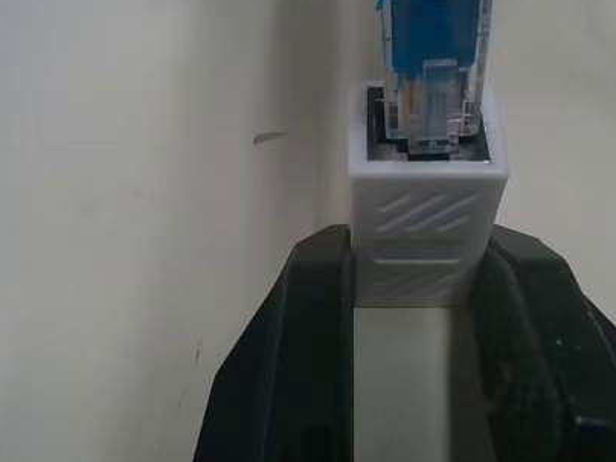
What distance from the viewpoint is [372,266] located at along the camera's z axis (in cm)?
9.0

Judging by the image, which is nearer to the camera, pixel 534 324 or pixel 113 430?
pixel 534 324

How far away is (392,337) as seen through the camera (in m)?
0.100

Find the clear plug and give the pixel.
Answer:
(435, 104)

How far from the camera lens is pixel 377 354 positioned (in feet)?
0.324

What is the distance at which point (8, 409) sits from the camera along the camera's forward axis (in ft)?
0.342

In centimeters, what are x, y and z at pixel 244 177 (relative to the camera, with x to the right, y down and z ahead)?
(-1.3, -1.1, 12.6)

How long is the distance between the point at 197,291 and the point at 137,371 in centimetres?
1.7

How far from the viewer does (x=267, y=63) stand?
14.8 centimetres

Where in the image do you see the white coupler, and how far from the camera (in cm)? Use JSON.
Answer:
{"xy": [424, 223], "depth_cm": 8.1}

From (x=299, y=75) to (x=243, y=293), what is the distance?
0.196 feet

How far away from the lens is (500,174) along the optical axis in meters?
0.074

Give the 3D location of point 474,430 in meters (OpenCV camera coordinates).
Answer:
(0.025, 0.030, 0.091)

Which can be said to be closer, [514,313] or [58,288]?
[514,313]

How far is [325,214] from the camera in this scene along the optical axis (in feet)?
0.386

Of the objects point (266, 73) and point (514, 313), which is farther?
point (266, 73)

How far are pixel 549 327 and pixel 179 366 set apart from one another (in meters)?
0.063

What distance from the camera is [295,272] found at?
79mm
